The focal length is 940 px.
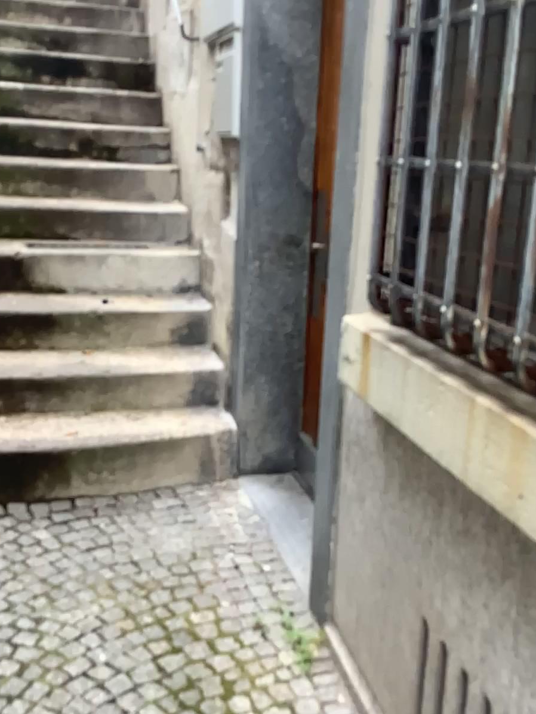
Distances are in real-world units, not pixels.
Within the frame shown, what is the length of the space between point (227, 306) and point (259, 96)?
753mm

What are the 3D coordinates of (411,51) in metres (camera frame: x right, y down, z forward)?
(0.24, -0.51, 1.60)

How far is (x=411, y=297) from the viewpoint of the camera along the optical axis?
61.9 inches

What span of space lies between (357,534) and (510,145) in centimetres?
100

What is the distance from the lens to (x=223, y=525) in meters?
2.86

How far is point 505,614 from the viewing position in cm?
134

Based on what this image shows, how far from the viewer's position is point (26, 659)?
212cm

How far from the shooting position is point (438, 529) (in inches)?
61.8

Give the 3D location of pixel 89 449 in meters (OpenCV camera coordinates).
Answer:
(-0.60, 0.31, 3.15)

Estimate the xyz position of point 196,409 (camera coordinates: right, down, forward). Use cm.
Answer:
(-25, 19, 333)

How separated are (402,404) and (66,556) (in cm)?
139

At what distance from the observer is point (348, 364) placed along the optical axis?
1.93 meters

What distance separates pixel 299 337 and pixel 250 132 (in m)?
0.71

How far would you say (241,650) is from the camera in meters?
2.16

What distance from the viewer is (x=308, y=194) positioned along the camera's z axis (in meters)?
2.98

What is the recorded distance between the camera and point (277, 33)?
118 inches
